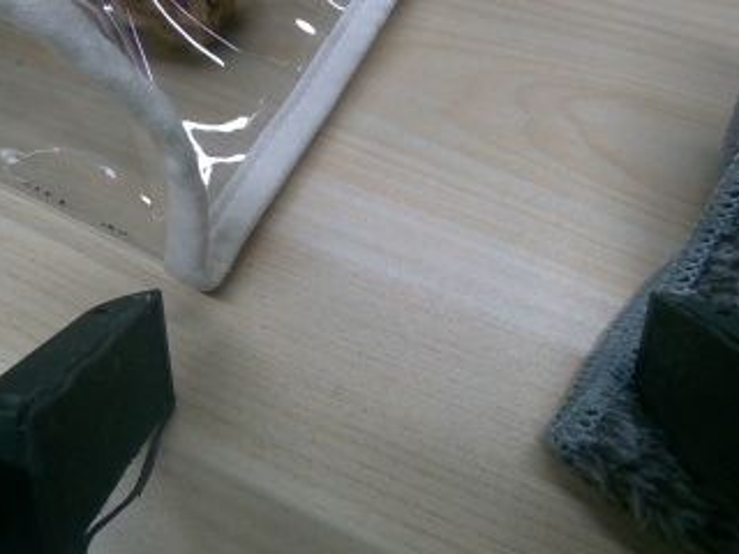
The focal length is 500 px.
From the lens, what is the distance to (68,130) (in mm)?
129

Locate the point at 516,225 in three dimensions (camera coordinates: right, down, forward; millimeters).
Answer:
(35, -12, 119)

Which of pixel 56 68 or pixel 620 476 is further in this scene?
pixel 56 68

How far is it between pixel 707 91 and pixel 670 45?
0.79 inches

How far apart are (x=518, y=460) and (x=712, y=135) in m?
0.104

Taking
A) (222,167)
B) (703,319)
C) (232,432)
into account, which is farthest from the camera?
(222,167)

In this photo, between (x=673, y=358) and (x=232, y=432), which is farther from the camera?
(x=232, y=432)

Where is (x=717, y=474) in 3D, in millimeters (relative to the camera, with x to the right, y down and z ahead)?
(46, 26, 68)

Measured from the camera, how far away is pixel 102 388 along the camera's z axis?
0.063 m

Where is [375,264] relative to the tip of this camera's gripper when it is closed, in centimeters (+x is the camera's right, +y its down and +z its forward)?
(-0.5, -0.9, 0.1)

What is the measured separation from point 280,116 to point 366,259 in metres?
0.049

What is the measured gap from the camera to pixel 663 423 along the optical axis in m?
0.077

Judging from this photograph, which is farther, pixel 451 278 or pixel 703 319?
pixel 451 278

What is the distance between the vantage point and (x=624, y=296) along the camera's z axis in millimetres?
111

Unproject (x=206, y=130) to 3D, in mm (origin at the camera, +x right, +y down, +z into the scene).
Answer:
(-43, -38, 130)

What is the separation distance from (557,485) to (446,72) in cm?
11.0

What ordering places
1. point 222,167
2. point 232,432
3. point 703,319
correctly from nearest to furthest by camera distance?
point 703,319 → point 232,432 → point 222,167

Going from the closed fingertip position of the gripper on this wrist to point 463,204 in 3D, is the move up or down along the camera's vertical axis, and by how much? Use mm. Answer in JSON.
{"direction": "up", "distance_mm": 24}

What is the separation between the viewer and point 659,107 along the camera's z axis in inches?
5.48

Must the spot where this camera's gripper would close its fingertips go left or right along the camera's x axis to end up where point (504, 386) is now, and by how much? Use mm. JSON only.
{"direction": "right", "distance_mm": 21}

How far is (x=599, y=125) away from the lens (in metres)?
0.135

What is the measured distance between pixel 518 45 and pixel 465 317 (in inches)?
3.59

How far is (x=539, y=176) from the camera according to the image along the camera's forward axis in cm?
12.6

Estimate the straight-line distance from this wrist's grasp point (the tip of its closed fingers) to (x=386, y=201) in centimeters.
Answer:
2.6

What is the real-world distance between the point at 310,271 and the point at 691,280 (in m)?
0.075

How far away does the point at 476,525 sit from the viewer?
8.9 cm

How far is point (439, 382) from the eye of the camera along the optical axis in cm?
10.1
